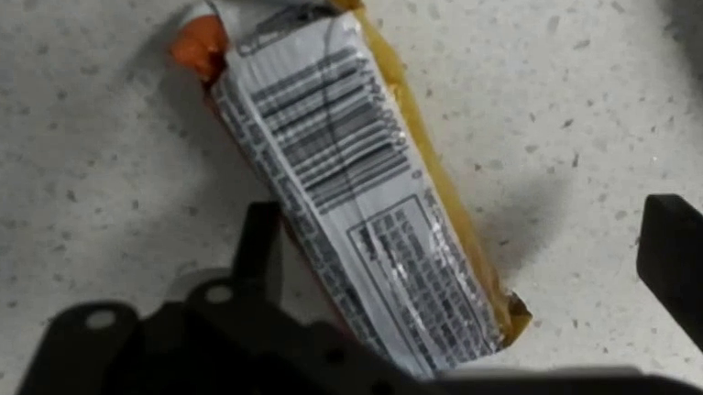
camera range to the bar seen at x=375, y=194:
15.5 cm
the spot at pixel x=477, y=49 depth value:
16.9 cm
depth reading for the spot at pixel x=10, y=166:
17.3 cm
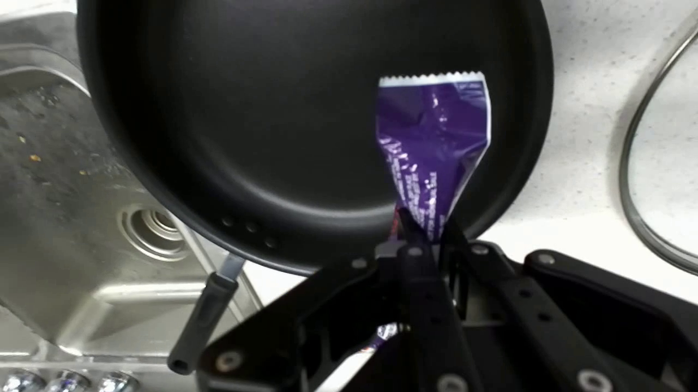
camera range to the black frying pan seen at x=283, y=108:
30.2 cm
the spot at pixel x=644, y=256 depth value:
33.3 cm
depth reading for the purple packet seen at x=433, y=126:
14.8 cm
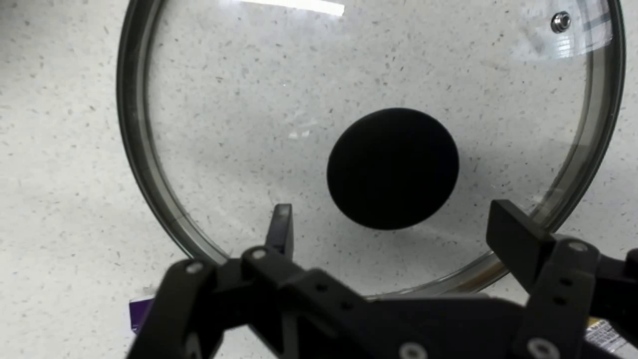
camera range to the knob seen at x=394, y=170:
16.2 cm
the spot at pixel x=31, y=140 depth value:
21.8 cm
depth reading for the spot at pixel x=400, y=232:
25.5 cm
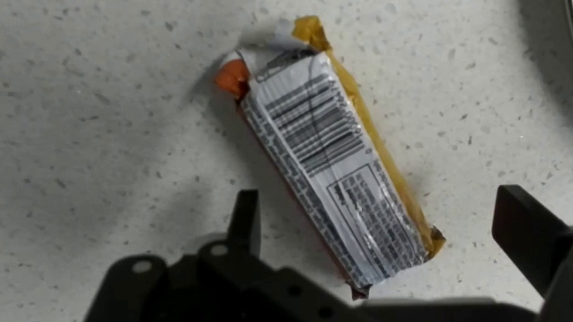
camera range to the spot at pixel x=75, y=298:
21.9 cm
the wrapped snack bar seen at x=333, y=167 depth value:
16.4 cm
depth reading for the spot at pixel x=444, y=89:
18.0 cm
